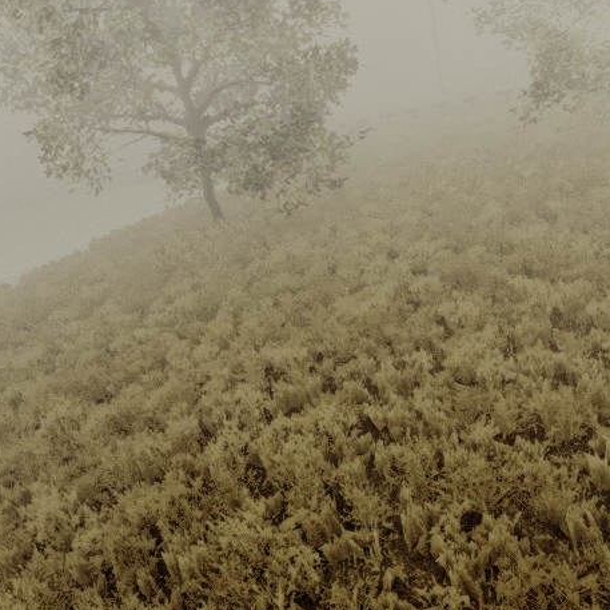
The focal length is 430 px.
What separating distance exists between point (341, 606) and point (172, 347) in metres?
5.40

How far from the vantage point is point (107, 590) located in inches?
181

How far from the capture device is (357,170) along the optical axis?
743 inches

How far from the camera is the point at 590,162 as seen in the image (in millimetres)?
11558

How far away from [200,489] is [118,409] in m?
2.41

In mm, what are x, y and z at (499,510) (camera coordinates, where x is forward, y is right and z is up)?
(4291, 1823, -1901)

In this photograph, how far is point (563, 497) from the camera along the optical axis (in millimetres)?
3852

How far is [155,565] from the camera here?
456 centimetres

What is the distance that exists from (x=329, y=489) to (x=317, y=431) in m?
0.86

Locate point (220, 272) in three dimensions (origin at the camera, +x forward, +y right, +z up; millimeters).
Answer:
(10891, -2174, 867)

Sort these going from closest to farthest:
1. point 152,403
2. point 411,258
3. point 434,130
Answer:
1. point 152,403
2. point 411,258
3. point 434,130

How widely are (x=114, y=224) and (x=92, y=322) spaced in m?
18.8

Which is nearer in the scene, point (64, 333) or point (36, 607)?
point (36, 607)

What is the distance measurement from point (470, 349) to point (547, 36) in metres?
10.4

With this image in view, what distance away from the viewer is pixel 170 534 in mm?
4662

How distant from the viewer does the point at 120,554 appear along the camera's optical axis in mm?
4421

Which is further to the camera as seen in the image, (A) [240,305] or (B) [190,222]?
(B) [190,222]

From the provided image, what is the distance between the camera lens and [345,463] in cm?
471

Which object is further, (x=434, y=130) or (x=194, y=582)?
(x=434, y=130)

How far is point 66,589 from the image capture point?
4.21 m

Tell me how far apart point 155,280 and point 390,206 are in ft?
24.1

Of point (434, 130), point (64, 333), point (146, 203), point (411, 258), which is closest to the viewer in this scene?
point (411, 258)

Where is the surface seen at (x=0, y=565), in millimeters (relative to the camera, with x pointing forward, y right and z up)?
(4788, -3270, -2759)
